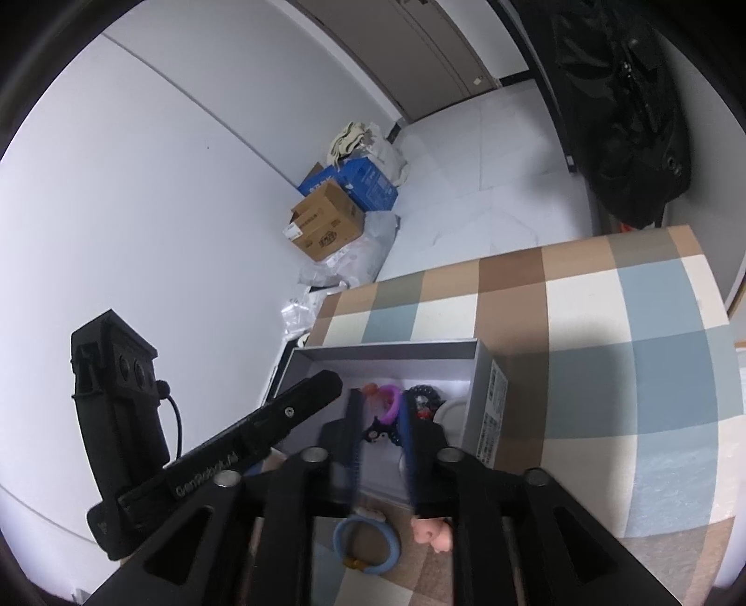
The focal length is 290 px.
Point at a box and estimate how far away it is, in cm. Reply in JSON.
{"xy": [327, 219], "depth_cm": 103.3}
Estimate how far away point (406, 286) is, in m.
0.308
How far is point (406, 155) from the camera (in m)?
1.609
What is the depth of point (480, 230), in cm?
89.1
